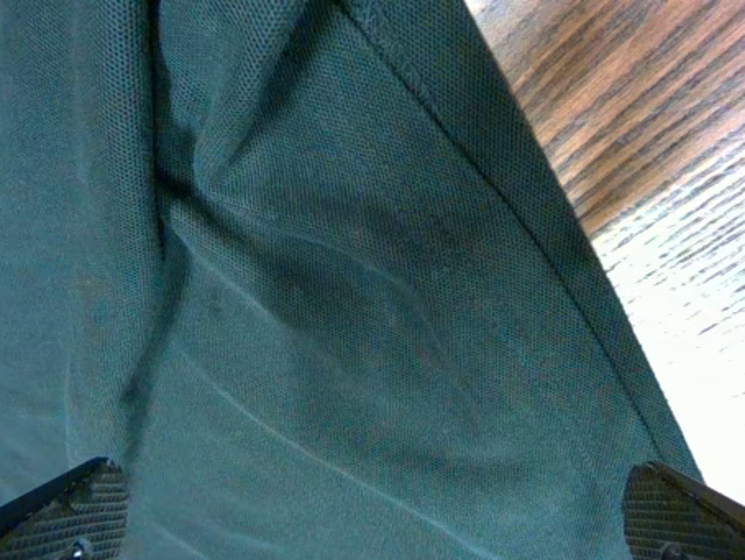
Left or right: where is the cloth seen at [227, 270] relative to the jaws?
Left.
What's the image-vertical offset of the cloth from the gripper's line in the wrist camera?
Up: 1.6 cm.
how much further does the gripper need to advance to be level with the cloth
6.4 cm.
